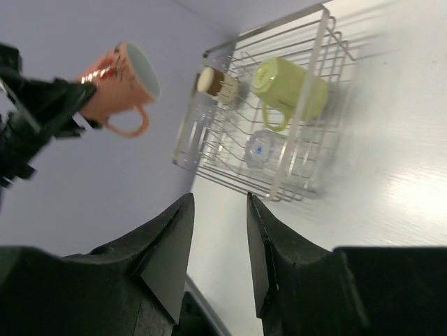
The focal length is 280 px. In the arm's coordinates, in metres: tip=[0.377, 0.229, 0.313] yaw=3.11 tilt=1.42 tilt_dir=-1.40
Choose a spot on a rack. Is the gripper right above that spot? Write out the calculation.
Rack: pixel (314, 64)
Going straight down, the gripper lands at: (438, 251)
Offset right in the image ~ -0.054 m
Offset up in the image ~ 0.269 m
Image right, in the arm's axes = (cos(yaw), sin(yaw)) = (cos(3.11), sin(3.11)) = (-1.000, 0.032)
Image up, in the arm's axes = (-sin(yaw), cos(yaw)) = (-0.032, -1.000)
Move = offset right * image right + offset up * image up = -0.054 * (-1.000, 0.032) + 0.269 * (-0.032, -1.000) = (0.045, -0.271) m
New position = tip + move = (0.377, 0.229) + (0.045, -0.271) = (0.422, -0.042) m
Distance to move = sqrt(0.045**2 + (-0.271)**2) = 0.275 m
Lined up (within 0.02 m)? 0.275 >= 0.02, so no
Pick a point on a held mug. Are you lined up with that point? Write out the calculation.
Held mug: pixel (119, 84)
Going straight down, the gripper lands at: (438, 251)
Offset right in the image ~ -0.168 m
Offset up in the image ~ 0.184 m
Image right, in the arm's axes = (cos(yaw), sin(yaw)) = (cos(3.11), sin(3.11)) = (-1.000, 0.032)
Image up, in the arm's axes = (-sin(yaw), cos(yaw)) = (-0.032, -1.000)
Move = offset right * image right + offset up * image up = -0.168 * (-1.000, 0.032) + 0.184 * (-0.032, -1.000) = (0.162, -0.189) m
New position = tip + move = (0.377, 0.229) + (0.162, -0.189) = (0.539, 0.040) m
Distance to move = sqrt(0.162**2 + (-0.189)**2) = 0.249 m
Lined up (within 0.02 m)? 0.249 >= 0.02, so no
